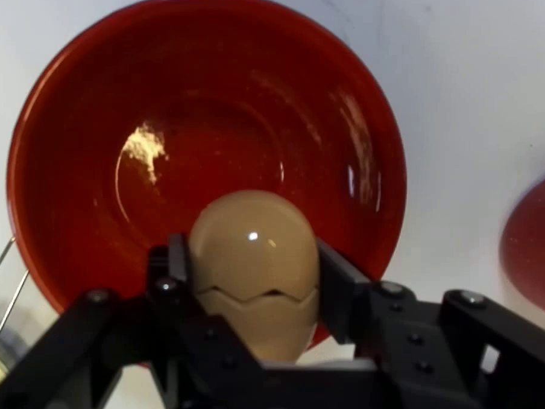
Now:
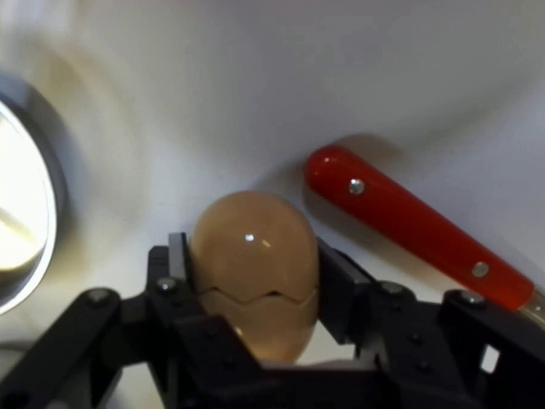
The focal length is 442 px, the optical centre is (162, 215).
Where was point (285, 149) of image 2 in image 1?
hidden
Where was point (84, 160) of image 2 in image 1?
hidden
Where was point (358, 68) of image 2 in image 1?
hidden
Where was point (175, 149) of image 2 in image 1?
hidden
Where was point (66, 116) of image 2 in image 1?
hidden
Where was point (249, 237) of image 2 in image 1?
moved
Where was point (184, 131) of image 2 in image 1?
hidden
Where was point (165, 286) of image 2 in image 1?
on the gripper
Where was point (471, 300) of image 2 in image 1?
on the gripper
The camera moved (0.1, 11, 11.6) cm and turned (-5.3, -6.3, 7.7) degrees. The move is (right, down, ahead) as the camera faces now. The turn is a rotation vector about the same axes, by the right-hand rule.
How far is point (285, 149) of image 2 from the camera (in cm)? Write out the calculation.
Match in image 1: hidden, so can't triangulate
Depth by eye ~ 16.6 cm
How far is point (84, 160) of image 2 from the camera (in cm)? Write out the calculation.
Match in image 1: hidden, so can't triangulate
Depth by eye ~ 18.1 cm
